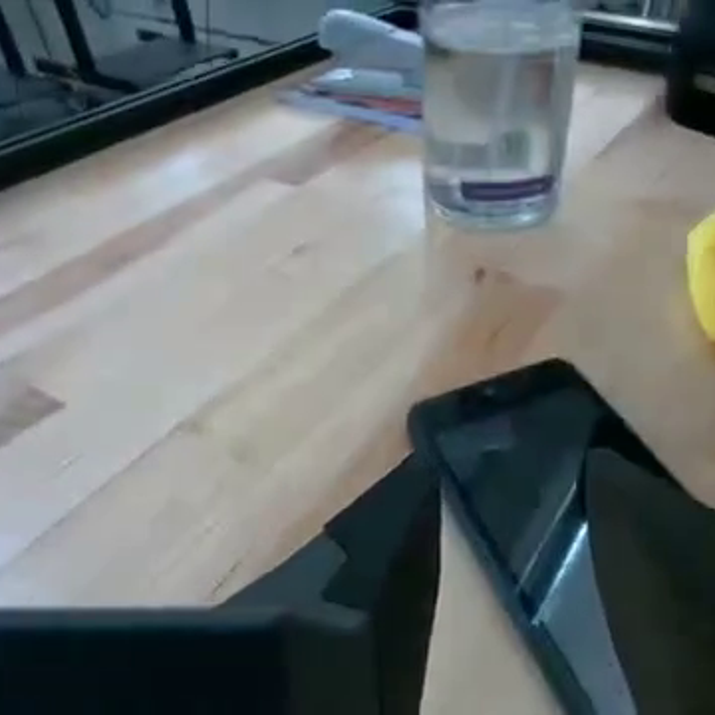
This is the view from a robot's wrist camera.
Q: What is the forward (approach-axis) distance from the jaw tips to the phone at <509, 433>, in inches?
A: 5.0 in
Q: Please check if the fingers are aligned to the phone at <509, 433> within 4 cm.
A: no
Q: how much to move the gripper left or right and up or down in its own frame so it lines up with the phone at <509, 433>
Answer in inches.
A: 0.4 in right, 2.1 in down
